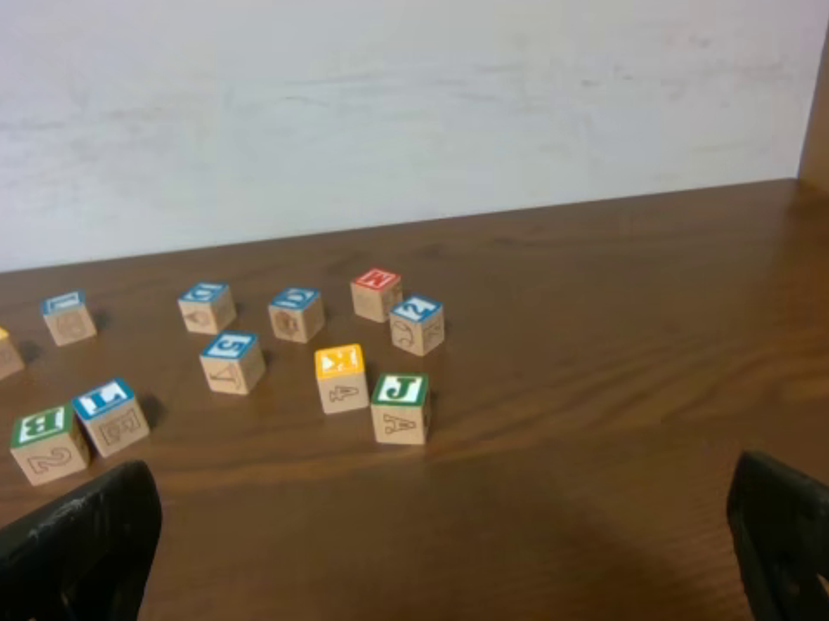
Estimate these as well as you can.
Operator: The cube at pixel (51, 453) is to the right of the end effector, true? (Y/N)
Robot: N.
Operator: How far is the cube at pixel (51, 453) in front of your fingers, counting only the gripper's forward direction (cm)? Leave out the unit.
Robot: 18.3
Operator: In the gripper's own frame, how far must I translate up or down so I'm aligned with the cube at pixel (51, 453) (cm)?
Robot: down by 13.9
